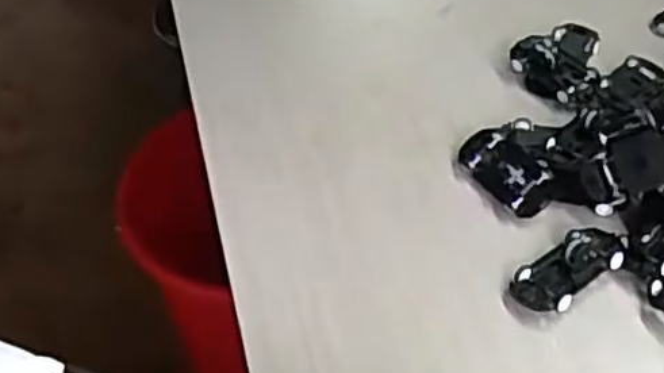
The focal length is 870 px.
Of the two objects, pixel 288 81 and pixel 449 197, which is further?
pixel 288 81

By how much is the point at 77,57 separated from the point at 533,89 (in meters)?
1.250

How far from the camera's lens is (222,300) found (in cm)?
92.0

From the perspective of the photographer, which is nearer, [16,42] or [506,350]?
[506,350]

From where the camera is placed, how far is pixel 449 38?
59.4 cm

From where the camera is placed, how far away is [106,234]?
150.9 centimetres

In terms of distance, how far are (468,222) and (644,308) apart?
10.2 cm

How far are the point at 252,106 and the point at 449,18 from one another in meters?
0.161

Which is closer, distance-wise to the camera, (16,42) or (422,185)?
(422,185)

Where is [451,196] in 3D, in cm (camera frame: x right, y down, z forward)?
(6.7, 0.6, 48.2)

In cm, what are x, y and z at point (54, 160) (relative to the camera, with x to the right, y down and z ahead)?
(-47.5, -4.6, 152.9)

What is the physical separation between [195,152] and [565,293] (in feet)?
2.096

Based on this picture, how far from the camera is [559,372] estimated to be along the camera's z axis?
39.5 cm

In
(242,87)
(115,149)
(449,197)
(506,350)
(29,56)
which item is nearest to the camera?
(506,350)

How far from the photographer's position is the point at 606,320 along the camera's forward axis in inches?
16.35

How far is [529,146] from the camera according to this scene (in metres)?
0.489

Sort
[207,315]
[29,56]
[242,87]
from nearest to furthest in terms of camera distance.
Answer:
[242,87] → [207,315] → [29,56]

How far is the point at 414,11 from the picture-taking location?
63.1 cm

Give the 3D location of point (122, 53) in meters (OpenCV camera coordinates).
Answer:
(-0.375, -0.240, 1.583)

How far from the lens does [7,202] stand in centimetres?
152.9

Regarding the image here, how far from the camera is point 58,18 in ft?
5.763

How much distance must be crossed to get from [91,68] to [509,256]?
129.3cm

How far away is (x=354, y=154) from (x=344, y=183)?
0.026 metres
